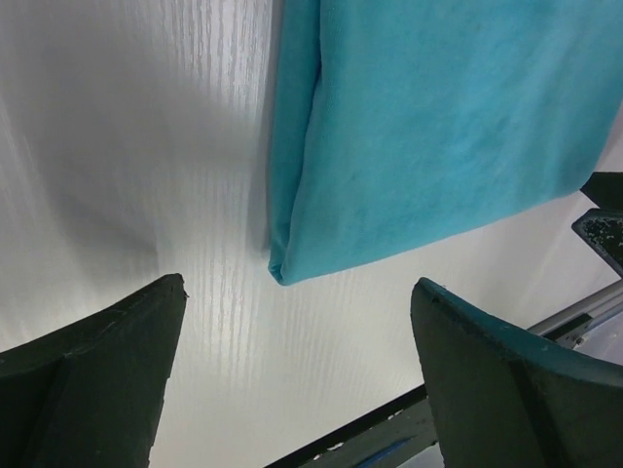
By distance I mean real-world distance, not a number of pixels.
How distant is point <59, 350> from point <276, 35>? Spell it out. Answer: ten centimetres
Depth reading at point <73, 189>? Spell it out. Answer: twelve centimetres
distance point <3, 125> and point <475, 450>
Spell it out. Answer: fourteen centimetres
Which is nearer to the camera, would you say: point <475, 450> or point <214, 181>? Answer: point <475, 450>
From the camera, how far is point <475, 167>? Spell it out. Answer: twenty centimetres
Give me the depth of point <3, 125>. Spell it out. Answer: ten centimetres
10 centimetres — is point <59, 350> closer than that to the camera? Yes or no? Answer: yes
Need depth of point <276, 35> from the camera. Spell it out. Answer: thirteen centimetres
